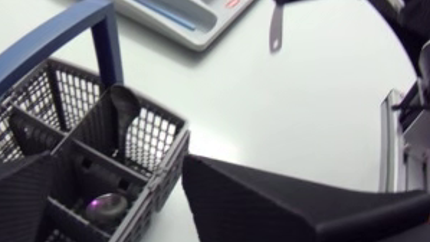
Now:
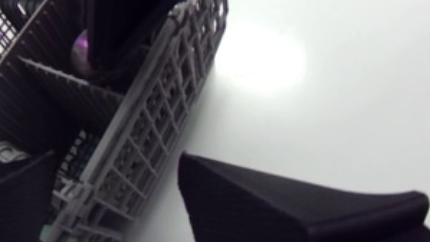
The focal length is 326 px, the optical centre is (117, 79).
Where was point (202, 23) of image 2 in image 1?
[163, 180]
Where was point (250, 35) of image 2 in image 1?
hidden
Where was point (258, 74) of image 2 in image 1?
hidden
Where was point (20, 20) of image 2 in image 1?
[21, 139]
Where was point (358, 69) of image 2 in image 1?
hidden
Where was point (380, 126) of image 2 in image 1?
out of view
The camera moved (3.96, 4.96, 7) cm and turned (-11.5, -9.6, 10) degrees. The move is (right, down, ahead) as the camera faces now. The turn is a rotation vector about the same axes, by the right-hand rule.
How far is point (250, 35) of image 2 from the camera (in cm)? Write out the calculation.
Same point in image 1: hidden, so can't triangulate
Depth ≈ 26.7 cm
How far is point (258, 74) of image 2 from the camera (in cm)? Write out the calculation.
Same point in image 1: hidden, so can't triangulate
Depth ≈ 24.8 cm
